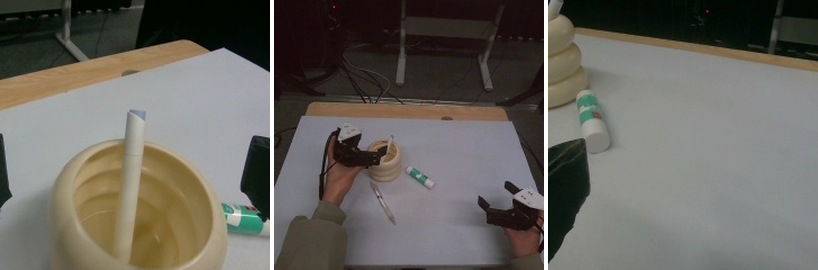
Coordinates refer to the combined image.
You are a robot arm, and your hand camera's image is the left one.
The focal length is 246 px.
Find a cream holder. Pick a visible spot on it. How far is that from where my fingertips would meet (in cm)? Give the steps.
Where the fingertips would meet: at (122, 152), depth ≈ 11.4 cm
Cream holder: at (194, 225), depth ≈ 15.8 cm
Ahead = object depth - fingertip depth = 15.8 - 11.4 = 4.4 cm
Right of the fingertips ≈ 5.0 cm
Down from the fingertips ≈ 5.1 cm
Total distance = √(ahead² + right² + down²) = √(4.4² + 5.0² + 5.1²) = 8.4 cm
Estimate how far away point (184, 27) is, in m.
1.240
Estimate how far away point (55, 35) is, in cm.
181.3
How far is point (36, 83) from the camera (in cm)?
39.5
